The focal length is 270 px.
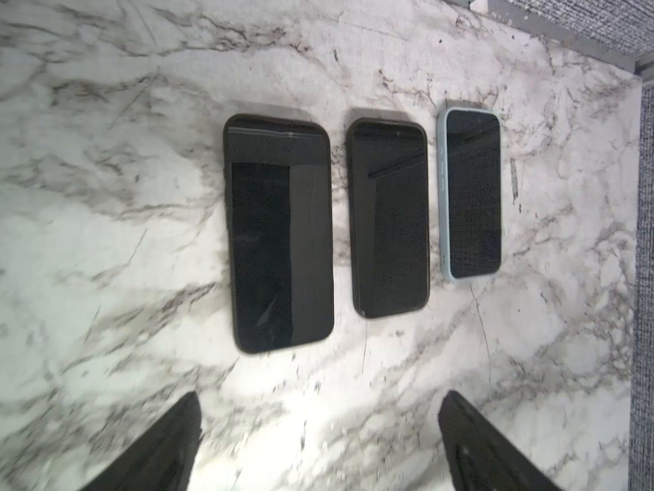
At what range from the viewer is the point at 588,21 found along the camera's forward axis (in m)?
0.355

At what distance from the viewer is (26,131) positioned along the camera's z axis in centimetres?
14.1

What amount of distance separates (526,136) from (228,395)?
37.9 cm

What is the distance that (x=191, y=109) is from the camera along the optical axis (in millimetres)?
174

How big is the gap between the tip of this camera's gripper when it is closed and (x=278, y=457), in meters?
0.150

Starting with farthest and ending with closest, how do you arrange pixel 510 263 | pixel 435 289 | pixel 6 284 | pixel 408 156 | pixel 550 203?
pixel 550 203
pixel 510 263
pixel 435 289
pixel 408 156
pixel 6 284

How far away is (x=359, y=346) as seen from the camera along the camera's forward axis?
0.231 metres

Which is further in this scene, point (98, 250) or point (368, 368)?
point (368, 368)

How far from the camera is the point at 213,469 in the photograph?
18.3cm

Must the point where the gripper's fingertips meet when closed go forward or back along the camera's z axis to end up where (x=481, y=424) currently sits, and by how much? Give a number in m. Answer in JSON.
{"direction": "back", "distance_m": 0.024}

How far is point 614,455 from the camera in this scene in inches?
16.91

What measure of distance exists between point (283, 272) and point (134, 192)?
102 mm

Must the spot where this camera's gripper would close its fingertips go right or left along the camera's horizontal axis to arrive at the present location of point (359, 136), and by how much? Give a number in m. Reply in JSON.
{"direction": "right", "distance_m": 0.028}

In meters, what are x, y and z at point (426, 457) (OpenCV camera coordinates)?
(0.030, 0.060, 0.083)

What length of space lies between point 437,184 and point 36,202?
285 mm

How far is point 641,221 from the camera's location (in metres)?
0.438

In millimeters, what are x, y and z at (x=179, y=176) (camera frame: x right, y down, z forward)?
(-94, -41, 172)

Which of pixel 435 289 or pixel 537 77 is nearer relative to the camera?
pixel 435 289

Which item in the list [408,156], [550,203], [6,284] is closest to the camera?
[6,284]

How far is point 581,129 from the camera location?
36.0 cm

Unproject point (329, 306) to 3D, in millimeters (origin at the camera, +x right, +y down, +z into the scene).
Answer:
(2, 44, 209)

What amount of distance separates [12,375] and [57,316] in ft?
0.111

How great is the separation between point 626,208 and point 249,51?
1.789 ft

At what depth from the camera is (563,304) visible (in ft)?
1.167

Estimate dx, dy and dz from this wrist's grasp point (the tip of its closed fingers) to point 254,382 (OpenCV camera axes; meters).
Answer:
(-0.049, 0.039, 0.101)

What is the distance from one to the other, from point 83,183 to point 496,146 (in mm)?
331

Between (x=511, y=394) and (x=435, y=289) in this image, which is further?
(x=511, y=394)
